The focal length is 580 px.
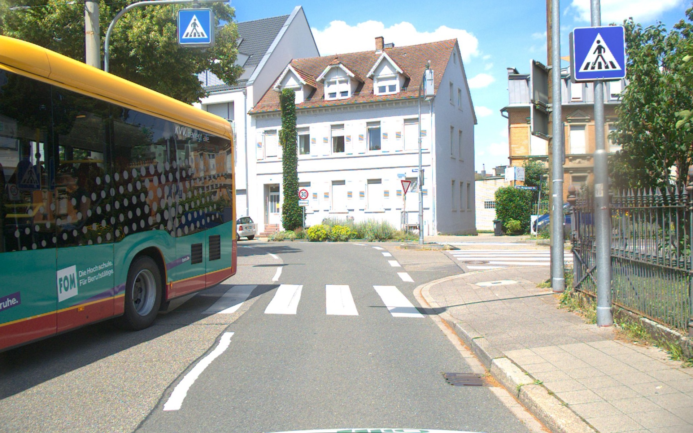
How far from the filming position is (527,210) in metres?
35.1

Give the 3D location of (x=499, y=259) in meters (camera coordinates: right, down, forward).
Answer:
(4.31, 1.31, 17.07)

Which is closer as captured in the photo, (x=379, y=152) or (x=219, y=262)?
(x=219, y=262)

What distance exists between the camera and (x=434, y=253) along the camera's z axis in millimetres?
19486

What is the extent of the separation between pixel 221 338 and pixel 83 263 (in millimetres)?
1784

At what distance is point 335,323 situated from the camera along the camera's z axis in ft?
26.8

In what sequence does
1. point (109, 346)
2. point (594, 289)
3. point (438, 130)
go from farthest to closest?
point (438, 130) → point (594, 289) → point (109, 346)

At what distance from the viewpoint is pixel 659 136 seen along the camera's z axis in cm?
945

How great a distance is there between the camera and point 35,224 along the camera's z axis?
238 inches

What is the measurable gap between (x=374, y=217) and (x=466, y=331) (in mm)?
25354

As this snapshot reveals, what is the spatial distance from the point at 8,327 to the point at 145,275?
8.71 ft

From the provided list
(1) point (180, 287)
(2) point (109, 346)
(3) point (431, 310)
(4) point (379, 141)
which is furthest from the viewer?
(4) point (379, 141)

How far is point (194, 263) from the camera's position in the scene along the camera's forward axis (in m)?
9.01

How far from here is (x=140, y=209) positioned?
7475 millimetres

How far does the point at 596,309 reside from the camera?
7.84 m

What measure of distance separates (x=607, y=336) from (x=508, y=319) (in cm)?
161

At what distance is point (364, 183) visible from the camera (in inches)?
1515

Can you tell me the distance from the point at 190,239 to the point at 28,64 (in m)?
3.70

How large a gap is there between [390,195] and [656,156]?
28.6 m

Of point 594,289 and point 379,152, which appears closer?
point 594,289

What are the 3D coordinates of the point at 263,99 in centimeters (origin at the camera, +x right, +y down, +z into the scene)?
(-647, -785, 4240)

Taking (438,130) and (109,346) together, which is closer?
(109,346)

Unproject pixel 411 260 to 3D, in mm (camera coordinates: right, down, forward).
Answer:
(1760, 1350, 17308)
